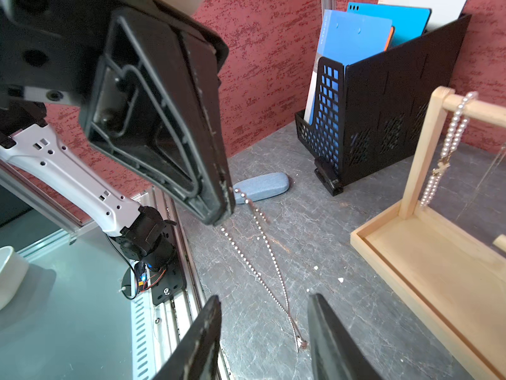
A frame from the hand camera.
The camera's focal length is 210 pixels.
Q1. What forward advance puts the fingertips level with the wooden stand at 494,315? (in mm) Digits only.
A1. 138

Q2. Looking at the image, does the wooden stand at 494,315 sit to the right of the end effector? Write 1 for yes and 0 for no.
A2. 1

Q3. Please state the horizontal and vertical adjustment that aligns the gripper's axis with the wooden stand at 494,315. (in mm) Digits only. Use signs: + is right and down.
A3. [333, 207]

